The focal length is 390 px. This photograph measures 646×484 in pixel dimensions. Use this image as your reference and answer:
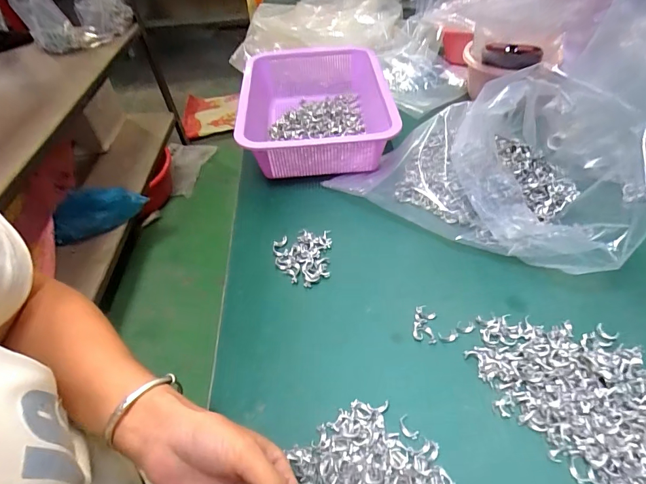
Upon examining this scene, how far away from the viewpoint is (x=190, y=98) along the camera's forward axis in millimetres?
2172

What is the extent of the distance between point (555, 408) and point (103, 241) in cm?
126.3

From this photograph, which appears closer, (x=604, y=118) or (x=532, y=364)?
(x=532, y=364)

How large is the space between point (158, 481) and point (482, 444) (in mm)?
248

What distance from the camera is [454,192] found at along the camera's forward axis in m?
0.508

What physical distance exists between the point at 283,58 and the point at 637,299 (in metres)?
0.603

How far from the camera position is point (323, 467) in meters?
0.310

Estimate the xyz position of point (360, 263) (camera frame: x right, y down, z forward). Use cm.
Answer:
(4.3, 2.5, 45.3)

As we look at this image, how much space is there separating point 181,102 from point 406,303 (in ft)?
7.207

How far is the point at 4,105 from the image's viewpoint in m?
1.268

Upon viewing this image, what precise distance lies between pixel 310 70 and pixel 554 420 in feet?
2.063

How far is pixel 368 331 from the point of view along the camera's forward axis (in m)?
0.404

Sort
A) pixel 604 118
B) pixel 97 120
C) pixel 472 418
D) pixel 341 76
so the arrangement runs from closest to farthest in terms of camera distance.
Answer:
pixel 472 418, pixel 604 118, pixel 341 76, pixel 97 120

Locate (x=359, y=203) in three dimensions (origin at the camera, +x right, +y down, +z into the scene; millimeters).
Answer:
(47, -50, 507)

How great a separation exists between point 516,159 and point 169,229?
1335 millimetres

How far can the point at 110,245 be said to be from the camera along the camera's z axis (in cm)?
123.3

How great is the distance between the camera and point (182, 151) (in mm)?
1846

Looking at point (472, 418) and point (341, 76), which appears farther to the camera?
point (341, 76)

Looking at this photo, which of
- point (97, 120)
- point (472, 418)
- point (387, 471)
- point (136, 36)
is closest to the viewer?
point (387, 471)

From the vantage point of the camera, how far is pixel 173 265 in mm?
1450

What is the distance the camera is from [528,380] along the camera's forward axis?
1.150 ft

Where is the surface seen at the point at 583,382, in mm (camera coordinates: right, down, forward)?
(226, 122, 342)

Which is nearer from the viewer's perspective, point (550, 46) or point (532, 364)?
point (532, 364)
